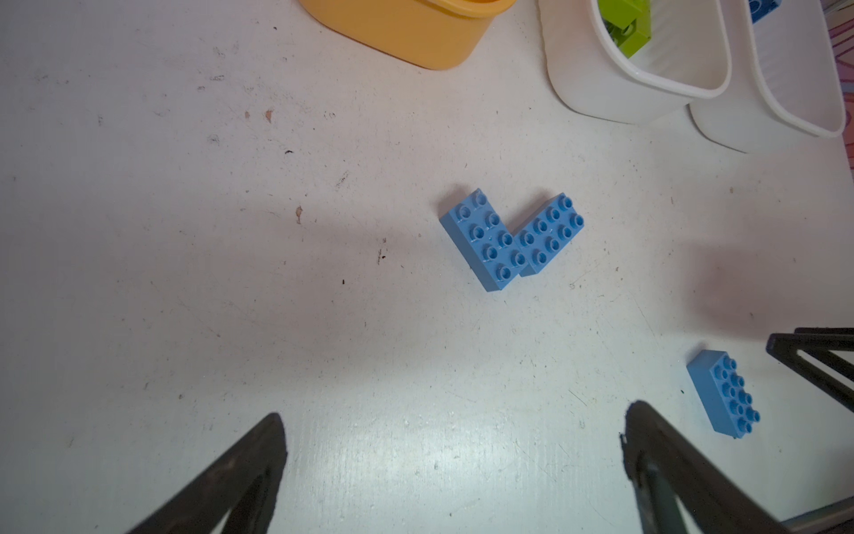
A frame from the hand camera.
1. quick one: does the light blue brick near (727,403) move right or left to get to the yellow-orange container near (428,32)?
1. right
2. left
2. left
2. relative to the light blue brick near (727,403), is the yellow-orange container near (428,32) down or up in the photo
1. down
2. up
2. up
